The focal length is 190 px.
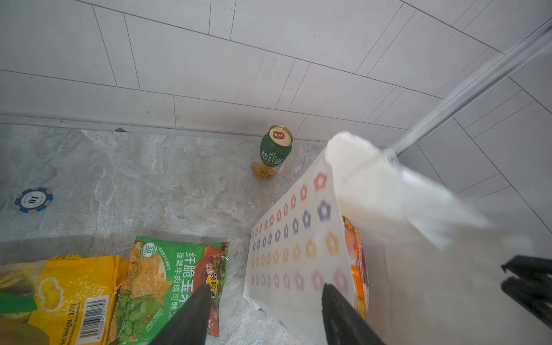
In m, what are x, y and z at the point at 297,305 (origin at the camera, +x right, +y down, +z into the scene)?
(0.023, 0.086, 0.144)

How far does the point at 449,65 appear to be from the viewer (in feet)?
1.636

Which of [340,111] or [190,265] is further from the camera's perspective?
[340,111]

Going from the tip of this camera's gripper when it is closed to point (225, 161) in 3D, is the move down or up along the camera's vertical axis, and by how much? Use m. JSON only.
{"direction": "up", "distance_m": 0.099}

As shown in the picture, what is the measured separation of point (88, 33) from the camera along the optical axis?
11.86 inches

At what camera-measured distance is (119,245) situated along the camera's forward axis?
31.1 centimetres

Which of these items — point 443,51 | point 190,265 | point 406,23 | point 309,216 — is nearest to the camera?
point 309,216

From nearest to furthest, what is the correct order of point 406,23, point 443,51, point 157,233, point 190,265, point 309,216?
1. point 309,216
2. point 190,265
3. point 157,233
4. point 406,23
5. point 443,51

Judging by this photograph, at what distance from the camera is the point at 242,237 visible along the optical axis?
381mm

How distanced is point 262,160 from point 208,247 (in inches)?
7.81

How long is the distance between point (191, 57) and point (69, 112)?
0.278m

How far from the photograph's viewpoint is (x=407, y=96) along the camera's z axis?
0.565m

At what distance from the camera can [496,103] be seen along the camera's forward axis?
1.785 feet

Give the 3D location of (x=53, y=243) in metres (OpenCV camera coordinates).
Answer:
(-0.317, 0.084, 0.286)

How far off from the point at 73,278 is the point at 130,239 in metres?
0.088

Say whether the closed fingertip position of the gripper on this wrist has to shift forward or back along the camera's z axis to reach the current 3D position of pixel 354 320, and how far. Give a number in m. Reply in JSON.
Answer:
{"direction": "back", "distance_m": 0.025}

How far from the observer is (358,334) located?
6.3cm

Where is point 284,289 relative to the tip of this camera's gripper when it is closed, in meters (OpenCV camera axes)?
(0.016, 0.038, 0.078)

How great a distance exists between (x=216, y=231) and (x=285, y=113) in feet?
1.102

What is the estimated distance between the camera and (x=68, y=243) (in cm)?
29.1

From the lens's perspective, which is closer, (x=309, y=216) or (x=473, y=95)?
(x=309, y=216)

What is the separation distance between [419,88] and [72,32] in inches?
30.47

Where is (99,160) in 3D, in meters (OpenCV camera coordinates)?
(-0.318, -0.040, 0.366)

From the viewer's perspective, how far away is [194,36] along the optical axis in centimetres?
33.4

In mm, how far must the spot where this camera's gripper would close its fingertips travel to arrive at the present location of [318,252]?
52

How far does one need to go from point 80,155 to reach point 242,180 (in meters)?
0.307
